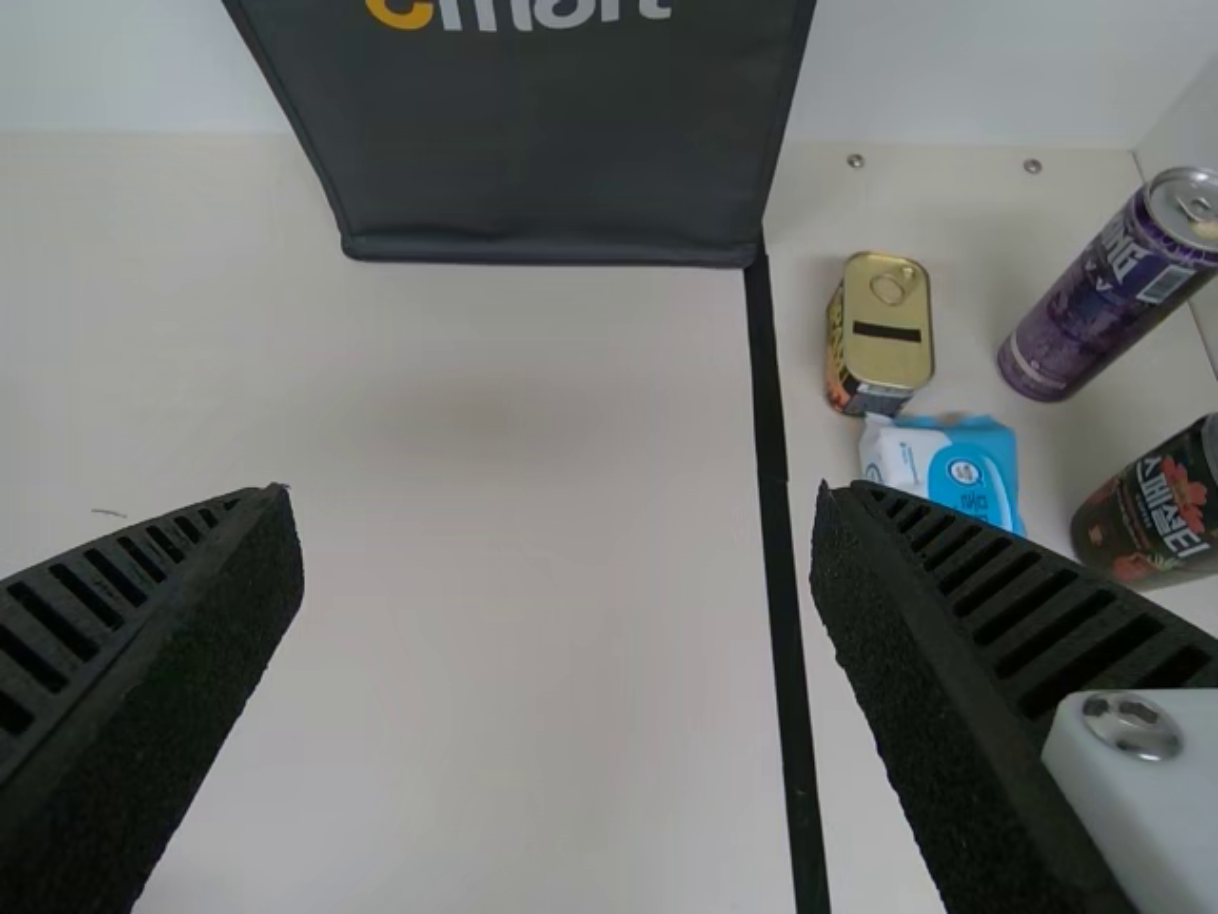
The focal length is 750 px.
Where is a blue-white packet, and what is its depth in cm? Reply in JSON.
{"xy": [944, 467], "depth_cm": 42.3}
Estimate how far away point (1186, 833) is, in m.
0.053
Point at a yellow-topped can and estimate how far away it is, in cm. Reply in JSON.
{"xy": [882, 330], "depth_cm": 47.1}
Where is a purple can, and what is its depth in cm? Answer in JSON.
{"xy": [1104, 296], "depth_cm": 41.5}
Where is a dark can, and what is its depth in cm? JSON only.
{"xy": [1156, 513], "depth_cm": 38.8}
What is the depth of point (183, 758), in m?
0.080
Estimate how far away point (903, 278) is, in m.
0.487
